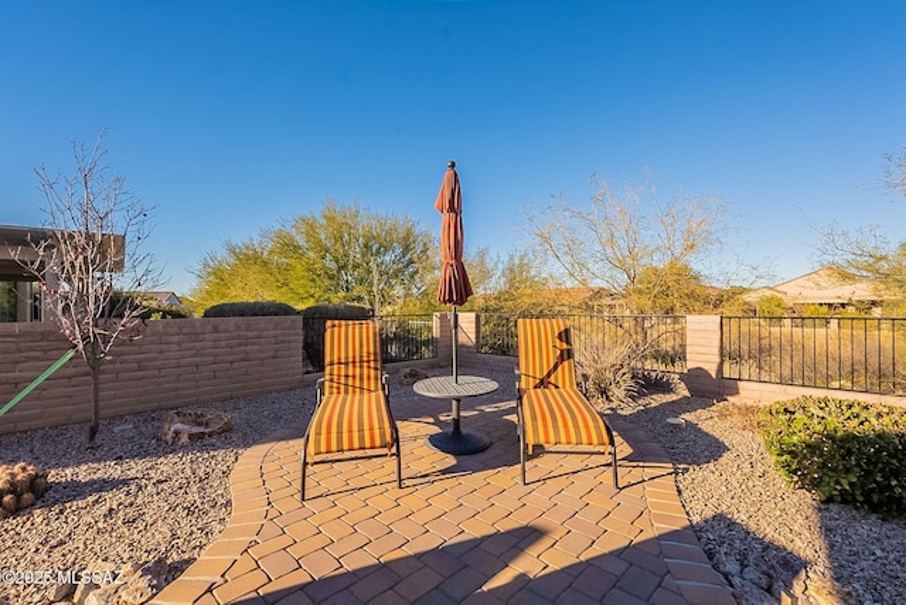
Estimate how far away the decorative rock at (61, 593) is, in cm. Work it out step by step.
Endpoints: (47, 604), (76, 586)
Actual span ≈ 16.4 cm
Span in pixels = √((76 - 47)² + (604 - 586)²) = 34 px
Focal length ≈ 390 px
Distance = focal length · actual span / span in pixels = 390 · 16.4 / 34 = 188.1 cm
